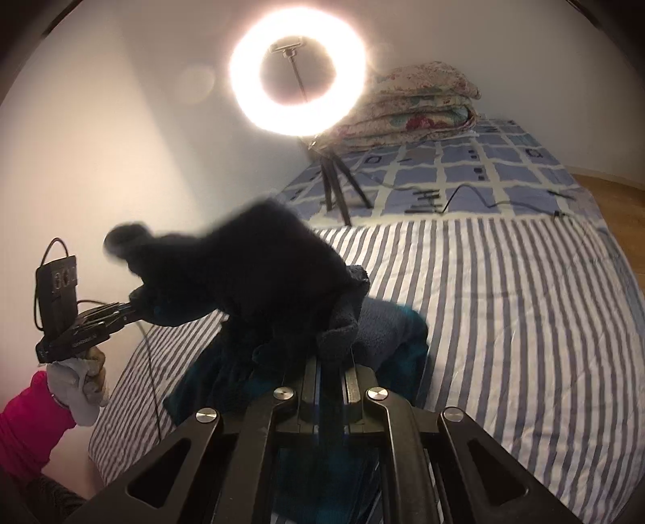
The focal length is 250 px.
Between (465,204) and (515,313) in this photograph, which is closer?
(515,313)

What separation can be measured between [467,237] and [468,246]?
0.99 inches

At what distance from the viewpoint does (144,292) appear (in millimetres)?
233

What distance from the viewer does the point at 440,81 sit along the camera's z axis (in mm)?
608

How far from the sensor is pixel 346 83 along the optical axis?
38.3cm

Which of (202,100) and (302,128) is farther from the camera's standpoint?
(202,100)

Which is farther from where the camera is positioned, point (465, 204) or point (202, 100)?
point (202, 100)

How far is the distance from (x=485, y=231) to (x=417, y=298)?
19.3 centimetres

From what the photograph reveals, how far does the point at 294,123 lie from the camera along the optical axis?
452mm

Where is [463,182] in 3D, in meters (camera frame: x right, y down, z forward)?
(0.348, -0.233, 0.515)

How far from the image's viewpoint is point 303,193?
2.604ft

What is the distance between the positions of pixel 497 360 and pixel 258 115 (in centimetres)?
57.7

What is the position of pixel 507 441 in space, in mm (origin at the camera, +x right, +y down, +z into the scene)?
(169, 149, 143)

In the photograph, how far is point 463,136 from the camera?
2.529 ft

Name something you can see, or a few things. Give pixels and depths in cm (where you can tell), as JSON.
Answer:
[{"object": "garment", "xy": [266, 274]}, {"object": "folded floral quilt", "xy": [415, 109], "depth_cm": 74.6}]

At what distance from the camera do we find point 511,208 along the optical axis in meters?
0.38

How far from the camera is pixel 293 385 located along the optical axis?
85mm

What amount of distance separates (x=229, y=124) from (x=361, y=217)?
58.4cm
